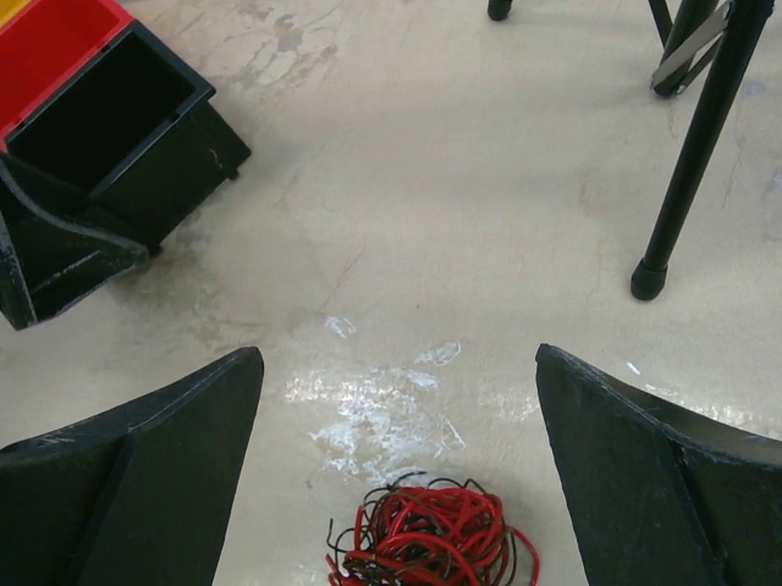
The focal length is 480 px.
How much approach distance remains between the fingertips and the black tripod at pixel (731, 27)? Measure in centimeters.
approximately 11.7 cm
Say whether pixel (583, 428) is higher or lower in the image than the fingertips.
lower
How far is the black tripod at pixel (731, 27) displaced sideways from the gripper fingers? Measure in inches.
5.1 in right
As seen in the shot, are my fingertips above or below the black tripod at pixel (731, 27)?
below
